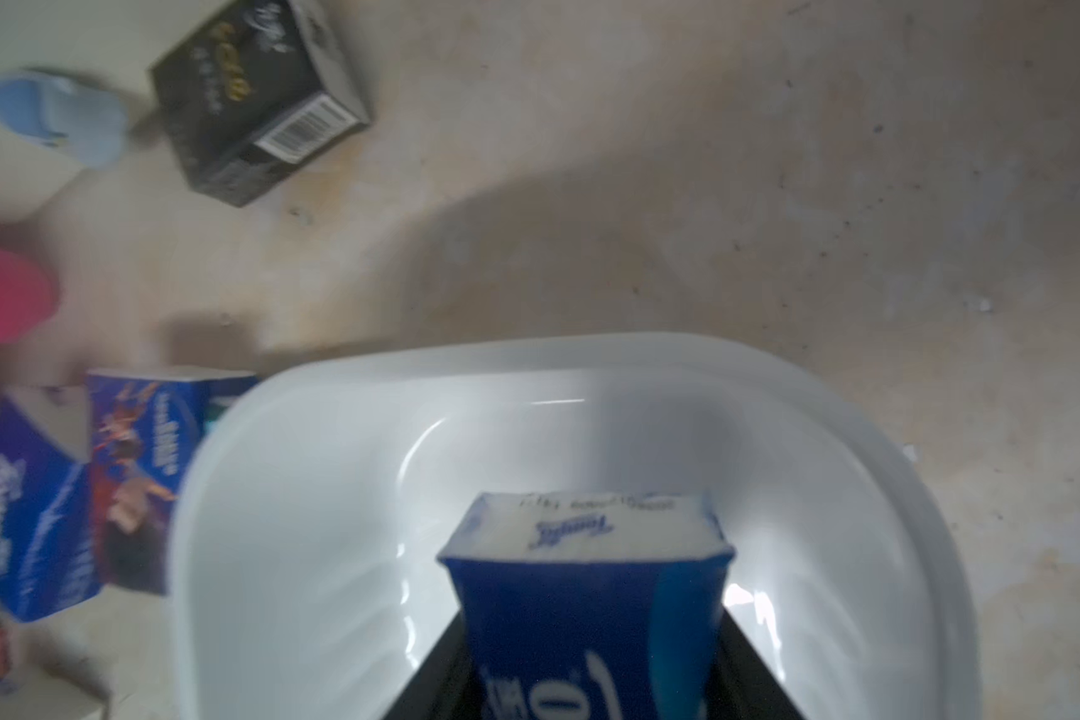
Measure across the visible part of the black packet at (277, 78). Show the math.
Actual span: about 6.8 cm
Opposite edges: (172, 146), (336, 41)
Span in the image = sqrt((336 - 172)^2 + (146 - 41)^2) = 195 px
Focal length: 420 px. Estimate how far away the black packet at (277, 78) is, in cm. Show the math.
Distance from the camera = focal length * actual span / span in the image = 420 * 6.8 / 195 = 14.6 cm
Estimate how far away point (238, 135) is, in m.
0.14
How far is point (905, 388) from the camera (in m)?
0.12
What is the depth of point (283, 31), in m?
0.14
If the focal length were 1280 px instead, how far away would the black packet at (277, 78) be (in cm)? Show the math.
Distance from the camera = focal length * actual span / span in the image = 1280 * 6.8 / 195 = 44.6 cm
